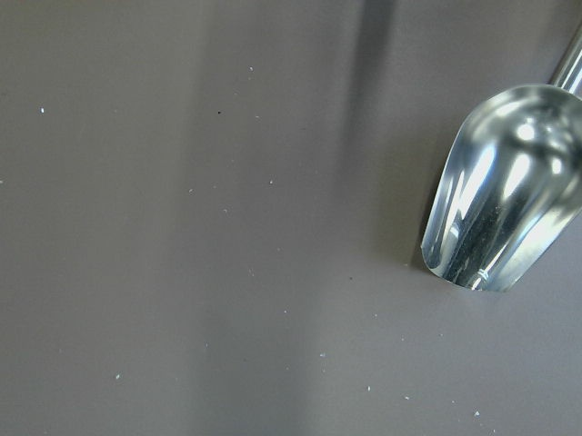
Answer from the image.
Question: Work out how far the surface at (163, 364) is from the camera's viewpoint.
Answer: about 33.1 cm

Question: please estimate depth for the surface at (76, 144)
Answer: about 34.4 cm

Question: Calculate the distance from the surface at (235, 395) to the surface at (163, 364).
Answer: about 6.2 cm

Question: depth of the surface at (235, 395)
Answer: about 32.5 cm

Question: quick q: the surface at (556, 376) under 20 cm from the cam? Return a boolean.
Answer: false

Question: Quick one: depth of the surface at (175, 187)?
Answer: about 33.5 cm

